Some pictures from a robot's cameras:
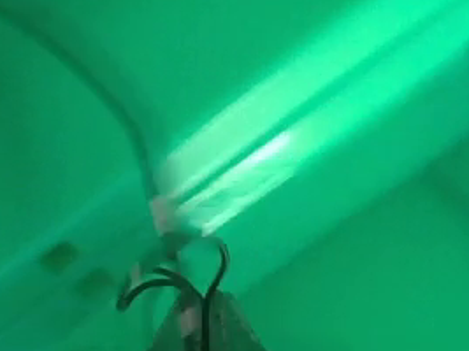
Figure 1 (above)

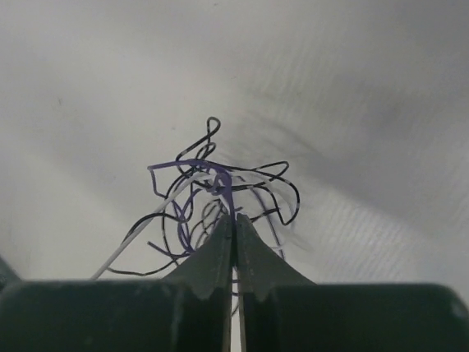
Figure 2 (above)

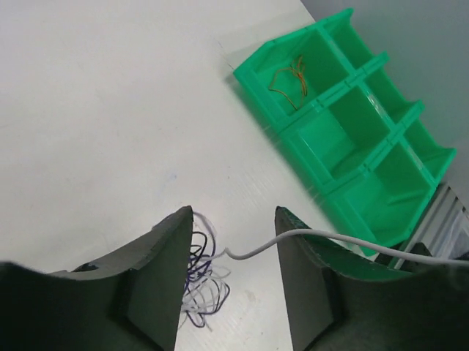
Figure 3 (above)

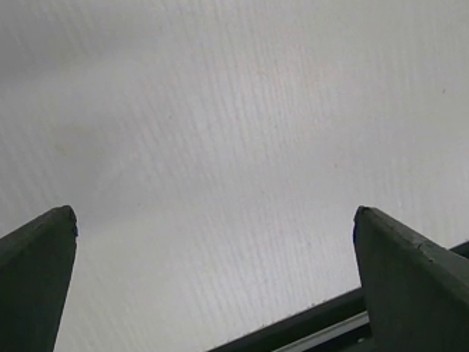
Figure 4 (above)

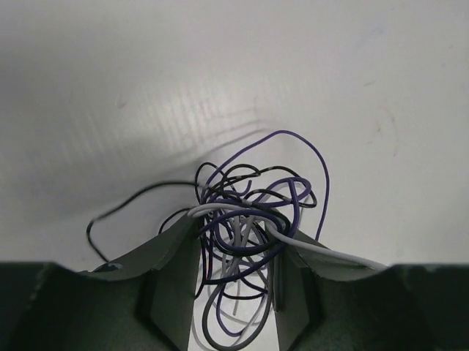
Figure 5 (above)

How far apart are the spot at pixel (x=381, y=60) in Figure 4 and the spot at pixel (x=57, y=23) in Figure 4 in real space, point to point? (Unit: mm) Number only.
151
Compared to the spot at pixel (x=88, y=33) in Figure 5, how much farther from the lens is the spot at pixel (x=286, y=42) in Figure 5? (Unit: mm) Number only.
41
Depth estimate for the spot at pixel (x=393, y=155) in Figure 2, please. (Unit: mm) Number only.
157
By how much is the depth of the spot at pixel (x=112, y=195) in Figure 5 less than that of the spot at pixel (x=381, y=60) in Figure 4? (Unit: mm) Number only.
117
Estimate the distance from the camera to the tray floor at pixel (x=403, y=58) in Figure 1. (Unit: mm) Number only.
123
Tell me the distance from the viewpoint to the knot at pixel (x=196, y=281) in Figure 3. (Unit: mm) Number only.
347
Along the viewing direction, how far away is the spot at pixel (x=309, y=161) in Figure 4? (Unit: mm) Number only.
275
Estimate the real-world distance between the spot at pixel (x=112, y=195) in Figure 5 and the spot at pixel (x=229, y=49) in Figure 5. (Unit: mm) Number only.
102
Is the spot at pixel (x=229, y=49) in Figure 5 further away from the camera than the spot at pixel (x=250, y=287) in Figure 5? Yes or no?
No
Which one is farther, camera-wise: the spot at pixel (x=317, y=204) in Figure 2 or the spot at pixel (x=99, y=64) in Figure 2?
spot at pixel (x=99, y=64) in Figure 2
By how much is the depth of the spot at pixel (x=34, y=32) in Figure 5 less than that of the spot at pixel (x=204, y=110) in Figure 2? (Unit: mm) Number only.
86
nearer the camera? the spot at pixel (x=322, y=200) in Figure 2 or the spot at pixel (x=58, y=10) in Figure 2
spot at pixel (x=322, y=200) in Figure 2
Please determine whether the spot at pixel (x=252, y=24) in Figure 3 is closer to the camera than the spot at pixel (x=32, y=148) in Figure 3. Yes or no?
No
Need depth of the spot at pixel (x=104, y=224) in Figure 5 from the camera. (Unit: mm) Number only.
150
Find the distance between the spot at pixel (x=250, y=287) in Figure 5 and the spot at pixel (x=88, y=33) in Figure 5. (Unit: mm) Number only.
172
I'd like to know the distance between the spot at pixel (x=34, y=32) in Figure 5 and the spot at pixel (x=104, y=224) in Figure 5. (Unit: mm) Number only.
93
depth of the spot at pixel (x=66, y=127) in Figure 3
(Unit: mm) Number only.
336
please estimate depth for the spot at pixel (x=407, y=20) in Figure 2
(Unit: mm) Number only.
142
